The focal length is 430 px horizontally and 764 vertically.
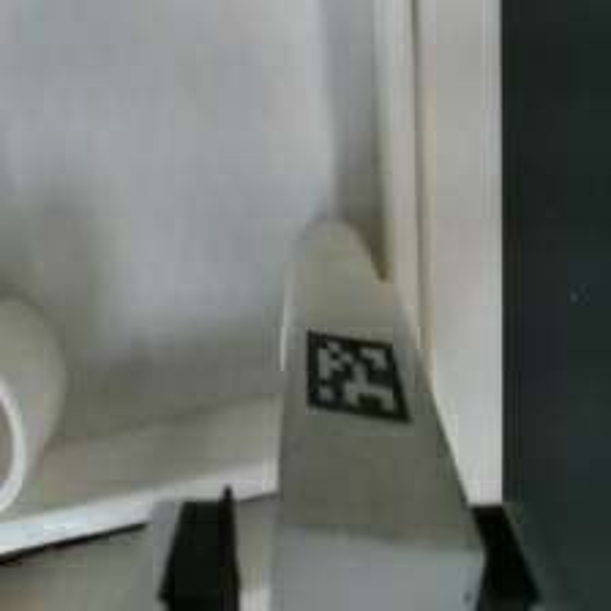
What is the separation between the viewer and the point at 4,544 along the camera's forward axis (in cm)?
15.1

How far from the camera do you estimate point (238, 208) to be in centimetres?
14.9

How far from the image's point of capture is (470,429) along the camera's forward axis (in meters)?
0.14

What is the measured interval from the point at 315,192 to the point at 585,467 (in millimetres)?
126

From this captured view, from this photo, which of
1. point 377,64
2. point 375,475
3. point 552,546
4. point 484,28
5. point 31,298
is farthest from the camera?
point 552,546

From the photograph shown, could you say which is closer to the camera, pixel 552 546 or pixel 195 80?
pixel 195 80

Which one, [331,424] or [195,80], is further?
[195,80]

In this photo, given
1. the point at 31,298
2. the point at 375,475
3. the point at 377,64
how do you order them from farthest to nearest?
the point at 31,298 > the point at 377,64 > the point at 375,475

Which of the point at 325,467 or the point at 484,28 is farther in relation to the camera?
the point at 484,28

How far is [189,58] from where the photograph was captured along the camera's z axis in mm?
138

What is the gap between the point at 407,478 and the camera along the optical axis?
0.220 feet

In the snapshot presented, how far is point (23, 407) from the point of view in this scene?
5.52 inches

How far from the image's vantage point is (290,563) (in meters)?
0.06

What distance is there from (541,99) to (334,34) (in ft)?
0.23

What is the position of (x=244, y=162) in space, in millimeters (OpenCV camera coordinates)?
(-22, -26, 145)

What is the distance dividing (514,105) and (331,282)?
3.13 inches

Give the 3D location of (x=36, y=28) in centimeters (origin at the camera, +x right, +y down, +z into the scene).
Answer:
(-8.6, -4.8, 13.6)

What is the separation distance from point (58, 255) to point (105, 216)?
1.9 cm

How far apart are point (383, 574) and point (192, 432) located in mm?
114

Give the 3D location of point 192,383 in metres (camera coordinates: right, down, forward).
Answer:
(-0.044, 0.018, 0.163)

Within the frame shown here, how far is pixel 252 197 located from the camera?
14.8 cm

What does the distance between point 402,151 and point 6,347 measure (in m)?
0.13

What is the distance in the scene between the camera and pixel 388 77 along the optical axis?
0.379 ft
